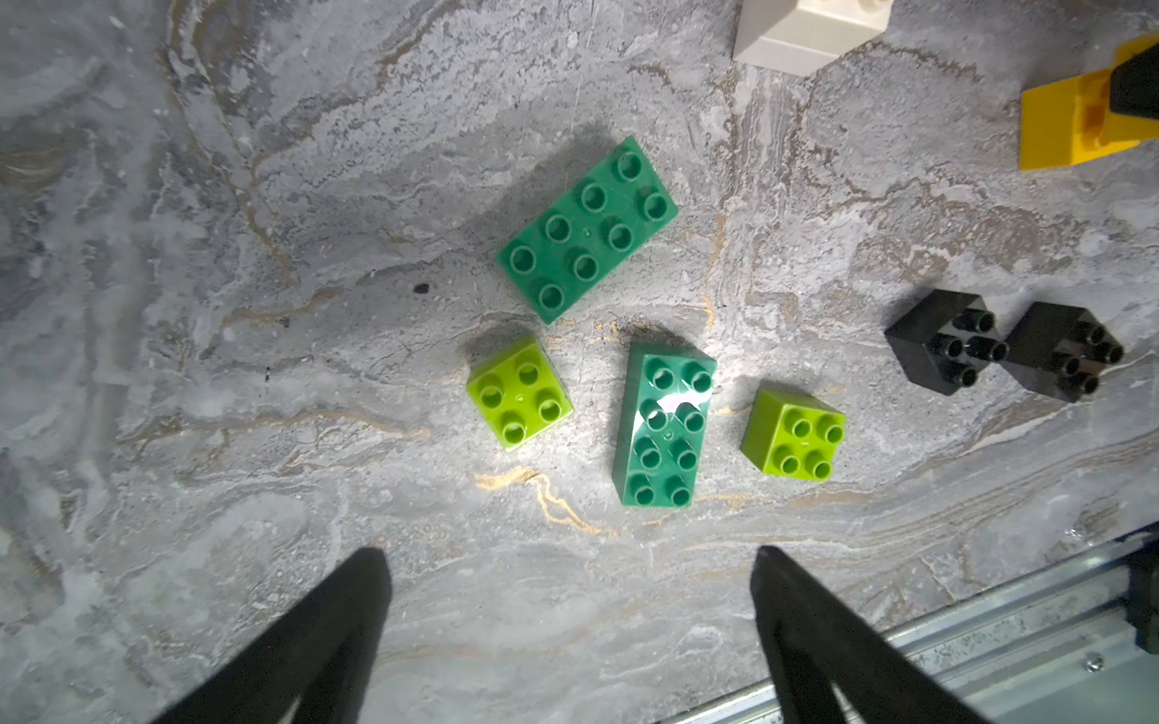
approx. length of the dark-green rectangular plastic brick at x=617, y=207: 6.0 centimetres
the lime brick at x=517, y=393 real width: 3.0 centimetres
width of the dark-green rectangular plastic brick at x=617, y=207 in scene: 3.0 centimetres
